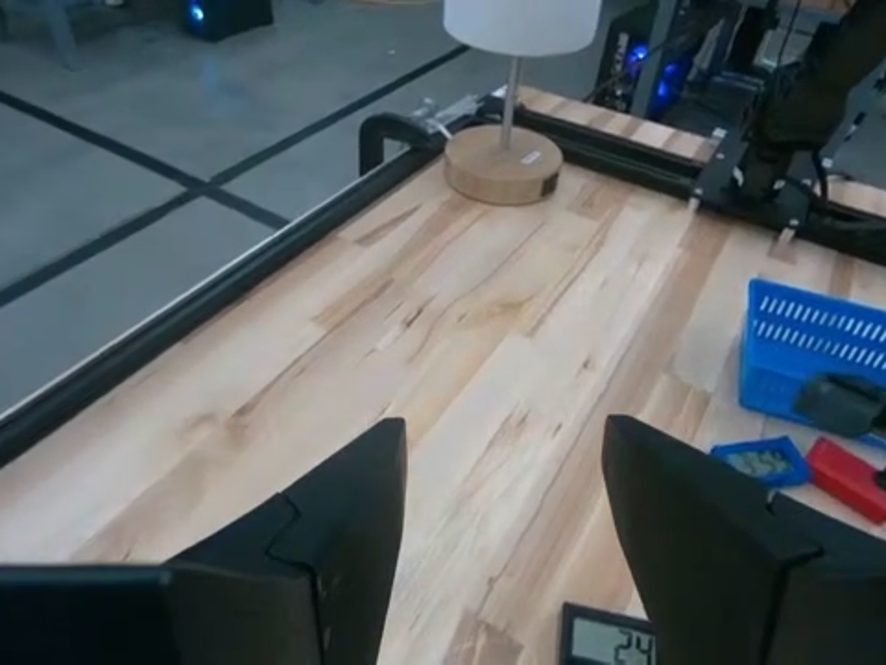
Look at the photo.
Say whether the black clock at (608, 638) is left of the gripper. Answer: No
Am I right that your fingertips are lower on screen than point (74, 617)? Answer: No.
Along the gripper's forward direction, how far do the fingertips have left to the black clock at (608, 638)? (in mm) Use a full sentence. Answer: The black clock at (608, 638) lies ahead of the gripper tips, along the gripper axis, by 168 mm.
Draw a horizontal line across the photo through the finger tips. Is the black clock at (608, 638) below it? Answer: Yes.
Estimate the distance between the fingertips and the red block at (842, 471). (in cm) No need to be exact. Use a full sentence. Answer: The gap between the jaw tips and the red block at (842, 471) is about 43 cm.
